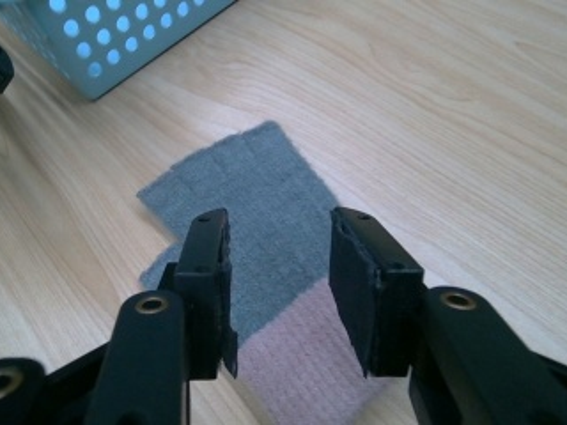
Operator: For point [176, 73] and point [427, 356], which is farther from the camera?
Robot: point [176, 73]
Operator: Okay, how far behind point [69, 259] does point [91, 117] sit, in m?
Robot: 0.046
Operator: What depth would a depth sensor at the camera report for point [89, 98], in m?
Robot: 0.249
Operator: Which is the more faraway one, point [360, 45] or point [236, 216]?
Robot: point [360, 45]
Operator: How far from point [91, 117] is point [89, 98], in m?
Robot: 0.014
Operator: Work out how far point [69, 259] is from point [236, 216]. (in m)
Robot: 0.095
